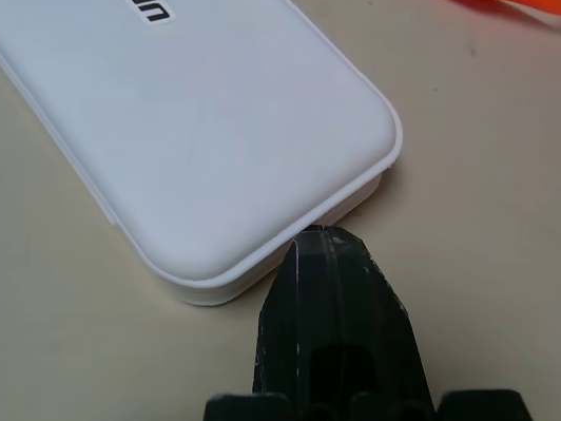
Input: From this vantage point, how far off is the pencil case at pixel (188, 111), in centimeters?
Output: 11.7 cm
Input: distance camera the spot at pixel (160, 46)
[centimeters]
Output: 12.7 cm
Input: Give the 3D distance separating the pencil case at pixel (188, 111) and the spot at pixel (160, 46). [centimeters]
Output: 2.7 cm
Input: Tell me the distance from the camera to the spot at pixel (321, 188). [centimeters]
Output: 11.2 cm
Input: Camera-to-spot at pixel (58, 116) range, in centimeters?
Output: 11.5 cm
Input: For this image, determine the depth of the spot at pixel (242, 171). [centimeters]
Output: 11.0 cm
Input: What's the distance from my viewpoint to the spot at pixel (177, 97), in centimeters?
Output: 11.9 cm
